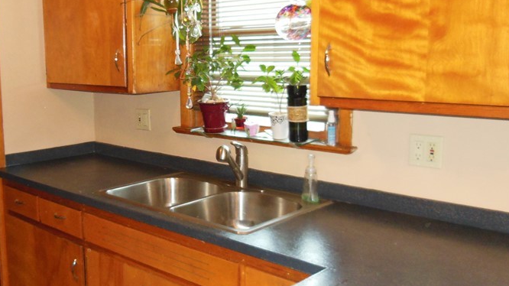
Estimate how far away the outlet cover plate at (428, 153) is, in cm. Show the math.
Edges: (426, 135), (426, 167)
Real size ~ 11.2 cm
Apparent size = 167 - 135 = 32 px
Focal length ~ 560 px
Depth = focal length * real size / apparent size = 560 * 11.2 / 32 = 196.0 cm
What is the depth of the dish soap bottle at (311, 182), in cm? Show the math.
Edges: (309, 153), (314, 204)
Real size ~ 19.9 cm
Apparent size = sqrt((314 - 309)**2 + (204 - 153)**2) = 51 px
Depth = focal length * real size / apparent size = 560 * 19.9 / 51 = 218.5 cm
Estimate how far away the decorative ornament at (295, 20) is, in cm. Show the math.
Edges: (294, 3), (294, 41)
Real size ~ 13.6 cm
Apparent size = 41 - 3 = 38 px
Depth = focal length * real size / apparent size = 560 * 13.6 / 38 = 200.4 cm
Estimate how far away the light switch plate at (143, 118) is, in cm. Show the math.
Edges: (143, 108), (143, 130)
Real size ~ 11.8 cm
Apparent size = 130 - 108 = 22 px
Depth = focal length * real size / apparent size = 560 * 11.8 / 22 = 300.4 cm
